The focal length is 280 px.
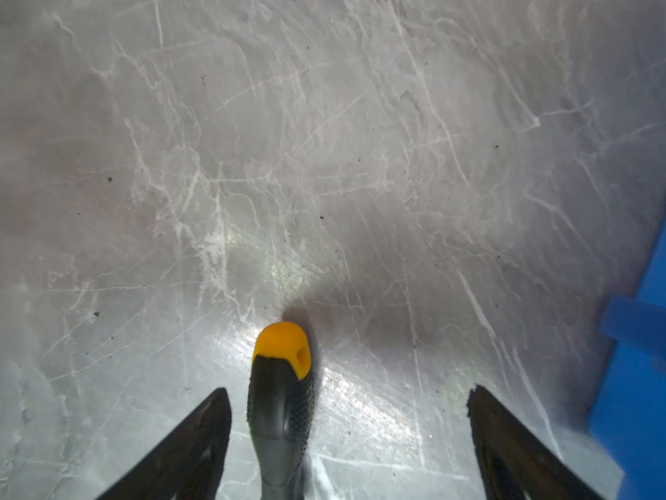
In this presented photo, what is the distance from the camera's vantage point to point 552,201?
11.3 cm

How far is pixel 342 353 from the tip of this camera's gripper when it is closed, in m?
0.036

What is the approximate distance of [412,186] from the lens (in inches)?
4.75

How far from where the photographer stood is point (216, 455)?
8.9 centimetres

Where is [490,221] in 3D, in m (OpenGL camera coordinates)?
(0.068, 0.012, -0.117)

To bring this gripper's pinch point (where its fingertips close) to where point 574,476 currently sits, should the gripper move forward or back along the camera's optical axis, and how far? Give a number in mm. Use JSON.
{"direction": "back", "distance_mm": 38}

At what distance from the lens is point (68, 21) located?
0.447 feet

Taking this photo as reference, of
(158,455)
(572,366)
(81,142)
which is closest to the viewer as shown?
(158,455)

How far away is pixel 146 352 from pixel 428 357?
0.136 metres

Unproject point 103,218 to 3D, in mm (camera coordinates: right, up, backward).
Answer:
(-110, 14, -142)

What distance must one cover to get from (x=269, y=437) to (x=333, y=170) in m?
0.105

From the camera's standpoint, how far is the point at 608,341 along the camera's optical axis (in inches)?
4.51

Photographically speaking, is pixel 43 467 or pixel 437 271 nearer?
pixel 437 271

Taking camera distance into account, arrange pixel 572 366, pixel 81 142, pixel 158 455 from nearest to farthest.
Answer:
pixel 158 455, pixel 572 366, pixel 81 142

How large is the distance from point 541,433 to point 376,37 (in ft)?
0.588

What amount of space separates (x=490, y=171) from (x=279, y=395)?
12.1 cm

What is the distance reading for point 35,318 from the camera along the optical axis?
15.2cm

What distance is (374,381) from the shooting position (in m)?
0.130

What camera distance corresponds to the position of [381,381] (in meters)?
0.130

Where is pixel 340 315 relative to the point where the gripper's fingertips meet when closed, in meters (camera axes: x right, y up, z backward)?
(-0.001, 0.020, -0.034)

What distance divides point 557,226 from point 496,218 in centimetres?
2.5

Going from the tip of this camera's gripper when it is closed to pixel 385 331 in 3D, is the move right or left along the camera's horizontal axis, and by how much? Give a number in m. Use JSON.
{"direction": "right", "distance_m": 0.019}

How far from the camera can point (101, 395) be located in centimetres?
15.0

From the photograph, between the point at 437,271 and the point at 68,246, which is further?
the point at 68,246

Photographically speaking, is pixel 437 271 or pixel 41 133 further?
pixel 41 133

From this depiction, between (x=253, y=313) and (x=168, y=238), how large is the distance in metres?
0.052

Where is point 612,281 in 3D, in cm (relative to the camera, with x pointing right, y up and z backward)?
(11.9, -1.2, -11.2)
